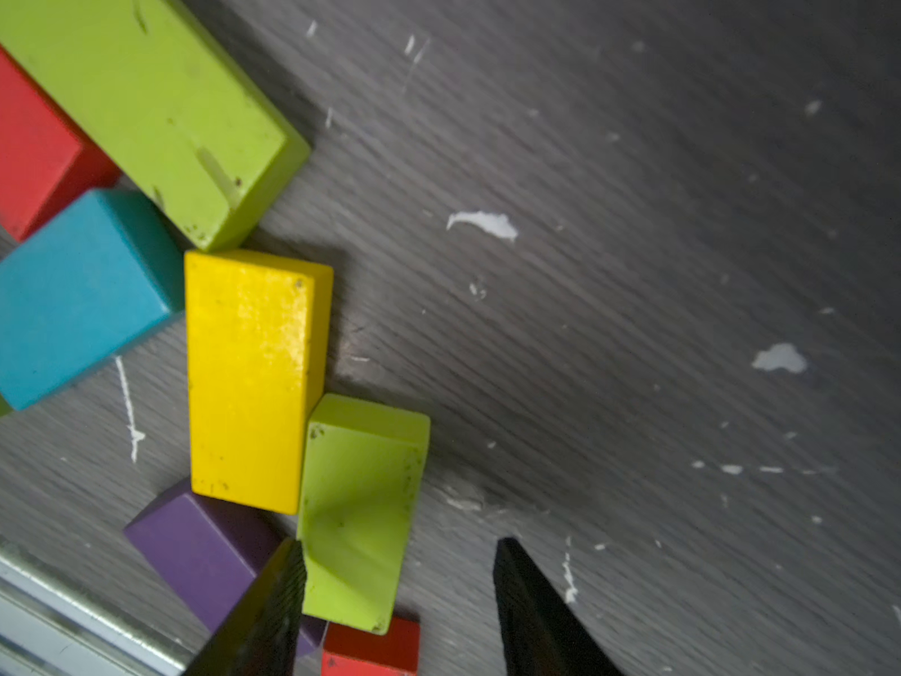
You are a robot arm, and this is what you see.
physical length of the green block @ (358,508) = 6 cm.
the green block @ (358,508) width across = 3 cm.
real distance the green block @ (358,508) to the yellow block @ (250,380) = 4 cm.
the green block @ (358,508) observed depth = 10 cm.
